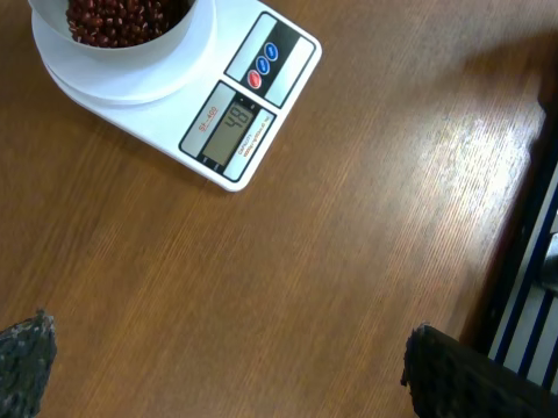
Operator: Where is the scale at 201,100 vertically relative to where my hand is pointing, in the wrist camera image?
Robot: up by 1.7 cm
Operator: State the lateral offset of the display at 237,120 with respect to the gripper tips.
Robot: right by 0.1 cm
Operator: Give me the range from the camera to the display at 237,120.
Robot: 30.8 cm
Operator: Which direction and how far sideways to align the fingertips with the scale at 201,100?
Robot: left by 2.8 cm
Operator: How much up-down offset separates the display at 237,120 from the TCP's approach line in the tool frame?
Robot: up by 0.2 cm
